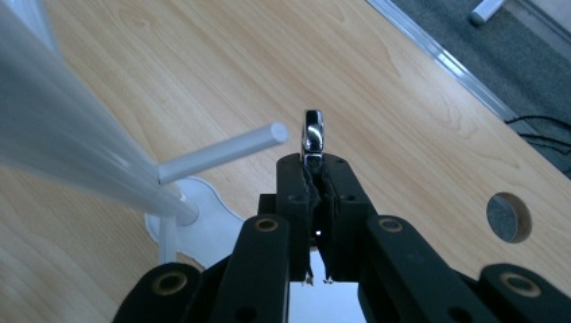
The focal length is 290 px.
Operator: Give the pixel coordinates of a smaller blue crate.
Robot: There isn't a smaller blue crate in this view.
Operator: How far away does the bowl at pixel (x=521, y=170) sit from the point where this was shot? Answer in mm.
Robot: There isn't a bowl in this view.
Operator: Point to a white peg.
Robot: (x=222, y=152)
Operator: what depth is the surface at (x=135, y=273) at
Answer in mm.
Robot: approximately 220 millimeters
